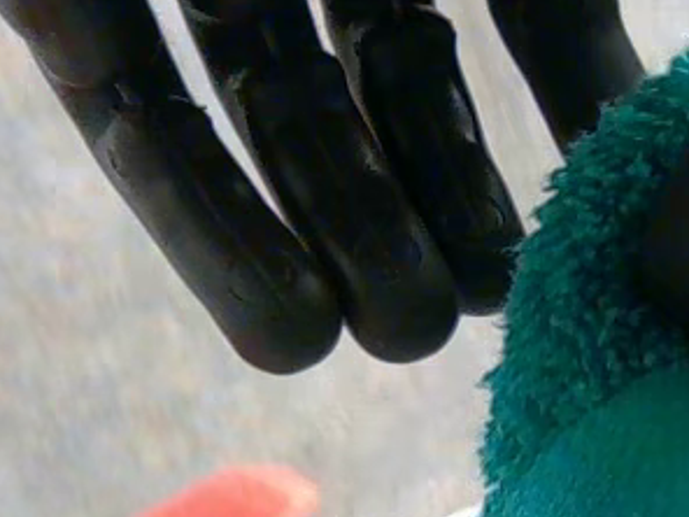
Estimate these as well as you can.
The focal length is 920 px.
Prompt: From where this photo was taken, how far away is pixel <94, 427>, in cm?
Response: Maybe 69.9 centimeters.

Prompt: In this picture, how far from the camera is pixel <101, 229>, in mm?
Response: Depth: 695 millimeters.

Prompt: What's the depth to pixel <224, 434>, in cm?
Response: 71.3 centimeters.

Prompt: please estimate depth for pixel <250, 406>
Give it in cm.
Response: 71.5 centimeters, roughly.

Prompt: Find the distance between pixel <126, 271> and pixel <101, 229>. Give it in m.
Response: Best guess: 0.034 meters.

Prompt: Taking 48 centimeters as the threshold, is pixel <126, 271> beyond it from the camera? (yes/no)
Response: yes

